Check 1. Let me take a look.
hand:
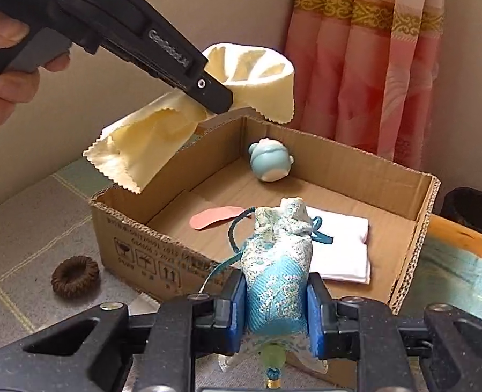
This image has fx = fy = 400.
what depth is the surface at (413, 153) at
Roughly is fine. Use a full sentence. The distance from the camera to the surface at (413, 153) is 0.98 metres.
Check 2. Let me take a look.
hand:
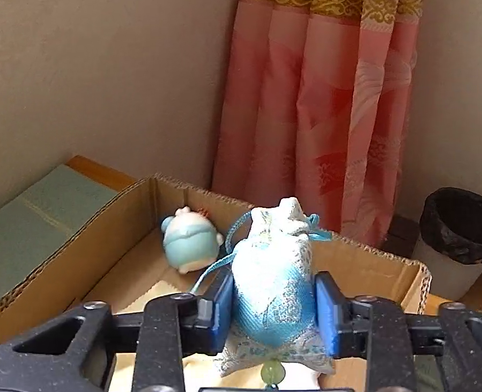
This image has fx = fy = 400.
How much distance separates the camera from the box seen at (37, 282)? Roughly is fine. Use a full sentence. In camera coordinates, the box seen at (37, 282) has a depth of 0.25 metres.
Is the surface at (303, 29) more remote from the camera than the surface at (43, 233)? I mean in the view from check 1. yes
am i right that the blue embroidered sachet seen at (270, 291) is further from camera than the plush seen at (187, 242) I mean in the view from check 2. no
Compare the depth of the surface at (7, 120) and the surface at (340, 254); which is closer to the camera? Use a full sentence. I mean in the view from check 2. When the surface at (7, 120) and the surface at (340, 254) are compared by distance to the camera, the closer is the surface at (340, 254).
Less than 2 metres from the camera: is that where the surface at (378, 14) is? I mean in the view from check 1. yes
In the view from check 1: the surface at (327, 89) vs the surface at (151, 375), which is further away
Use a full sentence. Looking at the surface at (327, 89) and the surface at (151, 375), the one further back is the surface at (327, 89).
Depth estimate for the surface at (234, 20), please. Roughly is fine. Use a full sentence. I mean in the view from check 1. The surface at (234, 20) lies at roughly 0.70 metres from the camera.
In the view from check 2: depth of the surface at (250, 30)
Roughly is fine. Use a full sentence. The distance between the lens and the surface at (250, 30) is 0.69 metres.
